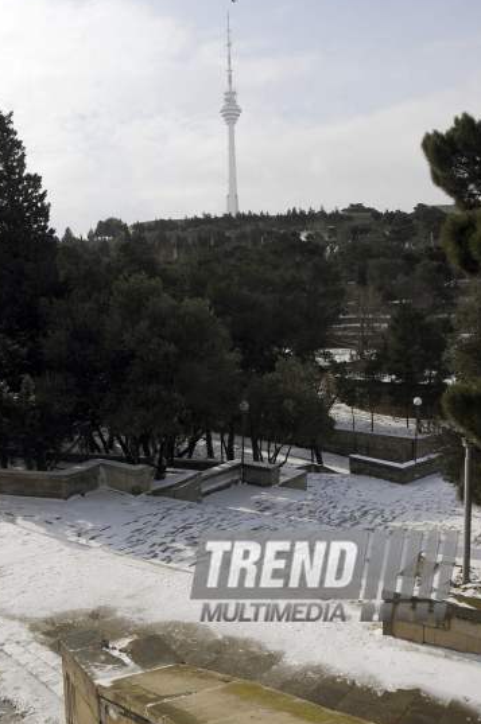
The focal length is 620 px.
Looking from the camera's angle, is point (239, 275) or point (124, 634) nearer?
point (124, 634)

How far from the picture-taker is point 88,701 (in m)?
3.86

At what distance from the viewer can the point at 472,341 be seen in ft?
39.7

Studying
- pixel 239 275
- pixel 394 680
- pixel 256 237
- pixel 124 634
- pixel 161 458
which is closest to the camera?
pixel 394 680

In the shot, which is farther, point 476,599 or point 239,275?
point 239,275

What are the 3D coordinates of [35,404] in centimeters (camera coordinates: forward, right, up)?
(1422, -467, -96)

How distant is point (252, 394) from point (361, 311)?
1897 centimetres

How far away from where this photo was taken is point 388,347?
29.9 meters

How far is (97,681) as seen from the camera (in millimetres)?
3708

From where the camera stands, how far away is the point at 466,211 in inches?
334

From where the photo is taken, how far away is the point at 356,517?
16.6m

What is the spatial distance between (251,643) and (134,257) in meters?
18.9

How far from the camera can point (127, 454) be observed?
1693 cm

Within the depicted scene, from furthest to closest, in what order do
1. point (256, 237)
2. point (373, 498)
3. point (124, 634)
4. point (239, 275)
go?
point (256, 237)
point (239, 275)
point (373, 498)
point (124, 634)

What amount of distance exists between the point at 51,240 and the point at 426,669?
601 inches

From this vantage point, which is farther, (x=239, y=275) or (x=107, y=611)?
(x=239, y=275)

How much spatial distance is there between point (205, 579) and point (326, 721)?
5.22m

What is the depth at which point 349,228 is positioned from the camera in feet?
225

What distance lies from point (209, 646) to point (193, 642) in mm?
192

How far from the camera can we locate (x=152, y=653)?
4.33 meters

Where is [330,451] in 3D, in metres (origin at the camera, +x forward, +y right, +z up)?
(28.90, 4.15, -4.11)

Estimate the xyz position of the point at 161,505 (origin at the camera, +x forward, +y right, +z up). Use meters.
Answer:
(14.09, -1.78, -3.21)

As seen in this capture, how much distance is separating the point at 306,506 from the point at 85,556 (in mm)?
9214
